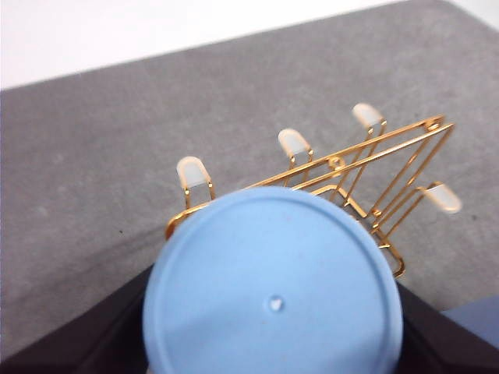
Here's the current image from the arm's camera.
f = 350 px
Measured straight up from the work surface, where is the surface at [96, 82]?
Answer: 0.0 centimetres
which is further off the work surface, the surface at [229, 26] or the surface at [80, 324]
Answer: The surface at [80, 324]
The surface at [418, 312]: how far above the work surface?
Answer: 26.8 centimetres
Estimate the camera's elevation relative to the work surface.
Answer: 34.5 centimetres
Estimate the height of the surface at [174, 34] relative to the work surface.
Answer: 3.1 centimetres
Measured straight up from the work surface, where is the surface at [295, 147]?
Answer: 14.2 centimetres
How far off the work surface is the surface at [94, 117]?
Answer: 0.0 centimetres
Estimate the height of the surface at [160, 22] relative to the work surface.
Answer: 5.3 centimetres
